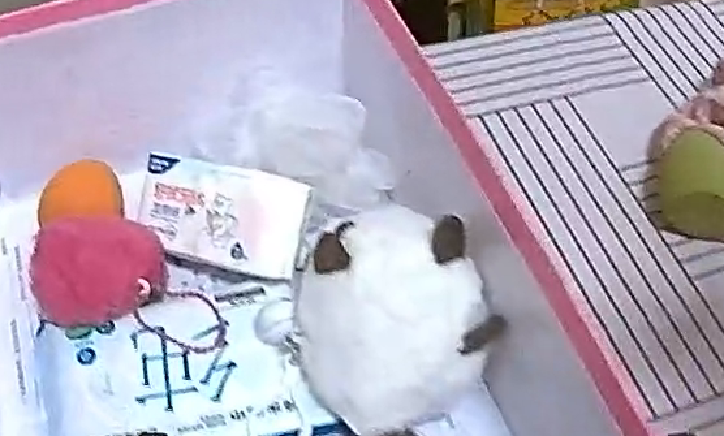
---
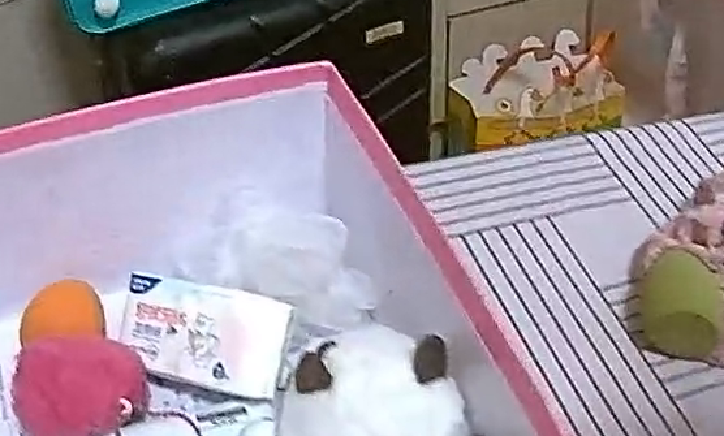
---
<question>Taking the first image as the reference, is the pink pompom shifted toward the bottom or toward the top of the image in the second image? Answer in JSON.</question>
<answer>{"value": "toward the bottom"}</answer>
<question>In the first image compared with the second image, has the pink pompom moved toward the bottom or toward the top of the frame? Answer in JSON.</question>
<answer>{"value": "toward the top"}</answer>
